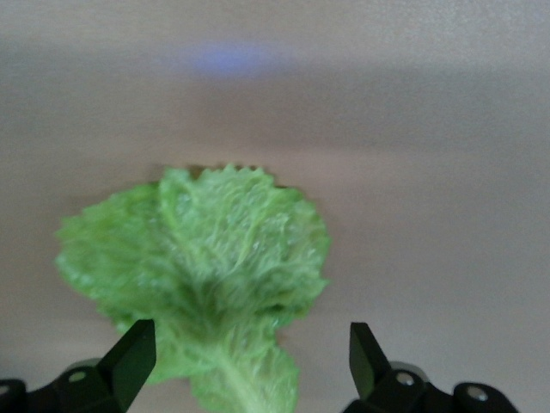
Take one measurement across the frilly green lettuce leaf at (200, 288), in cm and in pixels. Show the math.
Actual size ≈ 10.6 cm
Endpoints: (74, 288), (323, 288)
Size in pixels = 323 - 74 = 249 px
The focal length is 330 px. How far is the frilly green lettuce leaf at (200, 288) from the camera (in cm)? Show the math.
Depth = focal length × actual size / size in pixels = 330 × 10.6 / 249 = 14.0 cm
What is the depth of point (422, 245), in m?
0.170
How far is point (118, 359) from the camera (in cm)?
11.7
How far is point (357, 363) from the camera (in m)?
0.134
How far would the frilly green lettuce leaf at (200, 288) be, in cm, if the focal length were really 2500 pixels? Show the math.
Depth = focal length × actual size / size in pixels = 2500 × 10.6 / 249 = 106.4 cm
